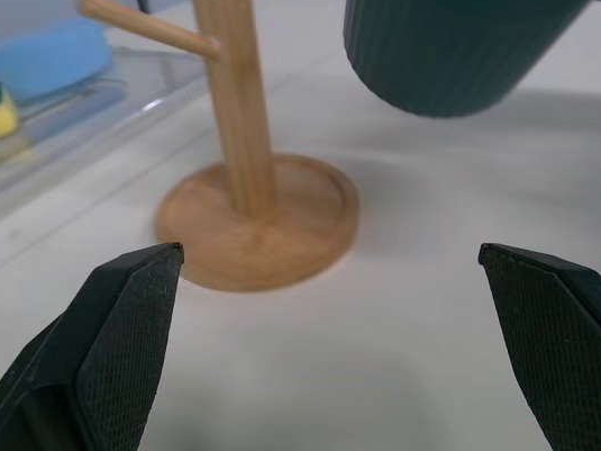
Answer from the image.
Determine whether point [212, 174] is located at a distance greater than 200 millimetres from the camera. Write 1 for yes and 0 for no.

1

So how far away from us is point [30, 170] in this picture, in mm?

351 millimetres

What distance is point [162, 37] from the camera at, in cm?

18.1 centimetres

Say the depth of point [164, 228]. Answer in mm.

262 millimetres

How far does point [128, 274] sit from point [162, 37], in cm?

14.0 centimetres

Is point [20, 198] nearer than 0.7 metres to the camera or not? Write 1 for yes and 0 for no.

1

